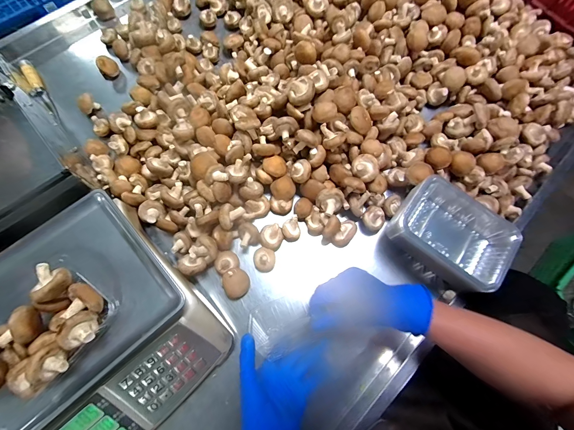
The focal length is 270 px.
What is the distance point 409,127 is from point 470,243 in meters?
0.279

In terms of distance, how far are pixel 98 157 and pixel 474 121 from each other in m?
0.813

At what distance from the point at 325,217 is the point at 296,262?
0.539 meters

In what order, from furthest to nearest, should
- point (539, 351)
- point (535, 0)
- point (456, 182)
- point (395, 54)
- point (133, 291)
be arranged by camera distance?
point (535, 0) → point (395, 54) → point (456, 182) → point (133, 291) → point (539, 351)

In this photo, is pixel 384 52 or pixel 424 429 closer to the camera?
pixel 424 429

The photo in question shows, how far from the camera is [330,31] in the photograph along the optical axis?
67.9cm

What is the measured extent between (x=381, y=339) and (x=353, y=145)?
1.238 feet

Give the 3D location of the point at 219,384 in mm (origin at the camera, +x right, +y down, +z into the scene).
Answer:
(-116, 294, 472)

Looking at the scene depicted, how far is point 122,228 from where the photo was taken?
0.430 m

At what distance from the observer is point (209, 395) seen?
465 mm

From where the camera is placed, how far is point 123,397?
1.331ft

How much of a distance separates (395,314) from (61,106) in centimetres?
92.0

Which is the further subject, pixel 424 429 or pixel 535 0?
pixel 535 0

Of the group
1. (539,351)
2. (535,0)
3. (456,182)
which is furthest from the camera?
(535,0)

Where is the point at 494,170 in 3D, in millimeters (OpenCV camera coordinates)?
(442, -94, 582)

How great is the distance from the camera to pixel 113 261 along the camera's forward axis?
422mm

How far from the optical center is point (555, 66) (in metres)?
0.699

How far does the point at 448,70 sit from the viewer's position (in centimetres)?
63.2

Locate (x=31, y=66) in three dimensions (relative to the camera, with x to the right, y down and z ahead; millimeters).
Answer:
(-630, -365, 673)

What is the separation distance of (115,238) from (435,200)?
1.869ft

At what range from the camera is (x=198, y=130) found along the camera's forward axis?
0.562 metres

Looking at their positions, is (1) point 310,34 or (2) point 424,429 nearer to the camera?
(2) point 424,429

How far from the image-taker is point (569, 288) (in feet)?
3.863
